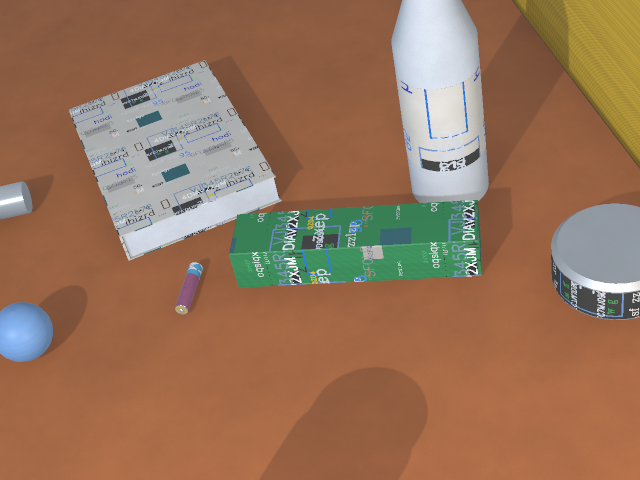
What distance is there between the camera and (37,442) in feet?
2.433

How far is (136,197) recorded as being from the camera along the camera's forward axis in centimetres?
87.0

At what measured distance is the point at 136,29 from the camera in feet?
3.627

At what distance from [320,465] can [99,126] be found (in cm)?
40.0

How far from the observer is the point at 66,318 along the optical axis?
2.700 feet

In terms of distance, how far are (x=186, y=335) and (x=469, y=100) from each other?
26.2 cm

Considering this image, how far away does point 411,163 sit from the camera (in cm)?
82.9

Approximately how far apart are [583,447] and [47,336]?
1.235ft

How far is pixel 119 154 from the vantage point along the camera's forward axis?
0.915 meters

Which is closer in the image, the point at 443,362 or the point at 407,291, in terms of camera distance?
the point at 443,362

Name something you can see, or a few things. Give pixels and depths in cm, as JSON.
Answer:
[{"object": "battery", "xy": [188, 288], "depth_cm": 81.0}, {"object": "box", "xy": [357, 244], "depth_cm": 77.7}]

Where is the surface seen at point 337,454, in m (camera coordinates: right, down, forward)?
(0.011, 0.136, 0.695)

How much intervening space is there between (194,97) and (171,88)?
2.9cm

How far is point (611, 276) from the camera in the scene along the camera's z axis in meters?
0.718

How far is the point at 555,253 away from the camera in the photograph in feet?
2.439

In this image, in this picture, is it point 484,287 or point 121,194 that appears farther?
point 121,194

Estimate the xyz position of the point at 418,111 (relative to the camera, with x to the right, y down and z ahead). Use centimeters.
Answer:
(7.0, -9.1, 78.0)

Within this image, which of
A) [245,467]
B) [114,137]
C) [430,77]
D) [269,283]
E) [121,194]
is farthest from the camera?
[114,137]
